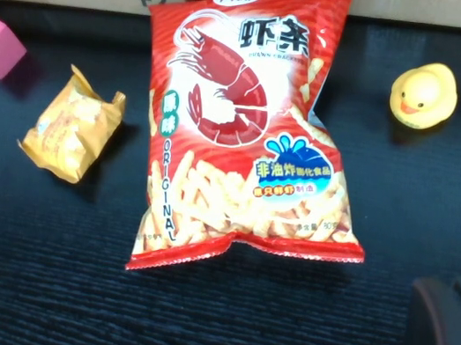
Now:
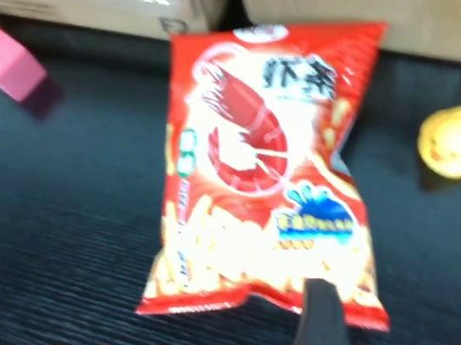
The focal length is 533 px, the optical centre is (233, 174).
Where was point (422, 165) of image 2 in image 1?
[393, 121]
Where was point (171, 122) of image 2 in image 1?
[153, 87]
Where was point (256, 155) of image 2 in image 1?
[236, 109]
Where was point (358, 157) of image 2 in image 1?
[333, 116]
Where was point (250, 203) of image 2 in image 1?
[232, 155]
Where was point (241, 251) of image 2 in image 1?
[224, 200]
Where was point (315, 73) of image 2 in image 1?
[290, 31]
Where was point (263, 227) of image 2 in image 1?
[244, 176]
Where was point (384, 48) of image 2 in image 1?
[355, 14]
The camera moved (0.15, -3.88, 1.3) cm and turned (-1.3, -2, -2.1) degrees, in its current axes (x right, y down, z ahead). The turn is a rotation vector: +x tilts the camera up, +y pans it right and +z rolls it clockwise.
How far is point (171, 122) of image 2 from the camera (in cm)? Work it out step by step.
Same point in image 1: (153, 87)
Lens distortion: small
Without the rotation = (153, 87) rotated by (1.3, 2, 2.1) degrees = (175, 72)
Disparity in y = 72 - 122 = -50 px
Pixels from centre = 72 - 174 = -102 px
Depth = (focal length · move down - pixels from centre · move ahead) / disparity = (533 · (-3.88) - (-102) · 1.3) / (-50) = (-2068.04 - (-132.6)) / (-50) = -1935.44 / (-50) = 38.7 cm
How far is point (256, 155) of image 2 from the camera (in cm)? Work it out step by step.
Same point in image 1: (236, 109)
Lens distortion: small
Without the rotation = (236, 109) rotated by (1.3, 2, 2.1) degrees = (257, 97)
Disparity in y = 97 - 155 = -58 px
Pixels from centre = 97 - 174 = -77 px
Depth = (focal length · move down - pixels from centre · move ahead) / disparity = (533 · (-3.88) - (-77) · 1.3) / (-58) = (-2068.04 - (-100.1)) / (-58) = -1967.94 / (-58) = 33.9 cm
